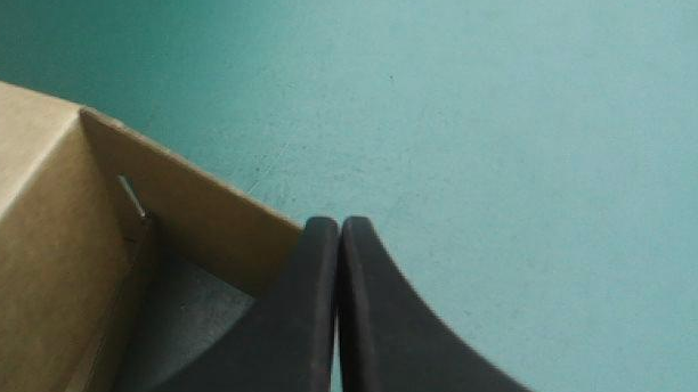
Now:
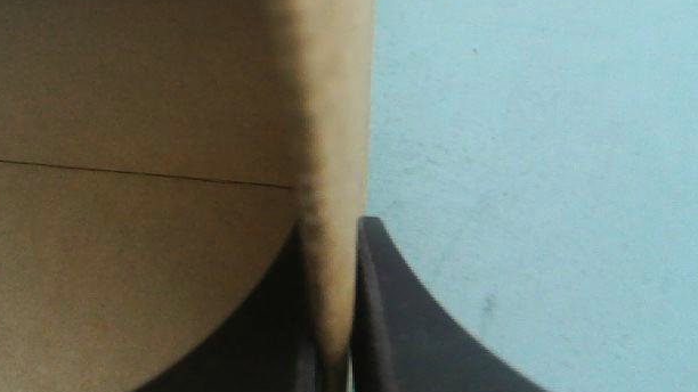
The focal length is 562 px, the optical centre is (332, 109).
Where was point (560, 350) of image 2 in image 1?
[462, 321]
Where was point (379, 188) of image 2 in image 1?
[313, 193]
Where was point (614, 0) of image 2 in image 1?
[502, 37]
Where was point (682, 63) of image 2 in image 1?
[555, 88]
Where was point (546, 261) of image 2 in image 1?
[451, 249]
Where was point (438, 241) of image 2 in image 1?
hidden
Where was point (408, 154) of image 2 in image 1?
[338, 164]
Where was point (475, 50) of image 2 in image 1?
[392, 77]
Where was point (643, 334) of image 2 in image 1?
[528, 306]
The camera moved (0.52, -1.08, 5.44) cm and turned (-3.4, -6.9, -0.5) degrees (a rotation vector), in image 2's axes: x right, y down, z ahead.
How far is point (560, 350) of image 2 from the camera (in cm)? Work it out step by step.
In image 1: (462, 321)
Lens distortion: small
With the camera's turn undone = (462, 321) rotated by (3.4, 6.9, 0.5) degrees = (530, 292)
Parallax in y = 292 - 350 = -58 px
Pixels from centre = 292 - 109 = 183 px
Depth = (focal length × move down - pixels from centre × move ahead) / parallax = (562 × (-1.08) - 183 × 5.44) / (-58) = (-606.96 - 995.52) / (-58) = -1602.48 / (-58) = 27.6 cm
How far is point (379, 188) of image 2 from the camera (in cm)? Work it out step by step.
In image 1: (313, 193)
Lens distortion: small
With the camera's turn undone = (313, 193) rotated by (3.4, 6.9, 0.5) degrees = (380, 159)
Parallax in y = 159 - 188 = -29 px
Pixels from centre = 159 - 109 = 50 px
Depth = (focal length × move down - pixels from centre × move ahead) / parallax = (562 × (-1.08) - 50 × 5.44) / (-29) = (-606.96 - 272) / (-29) = -878.96 / (-29) = 30.3 cm
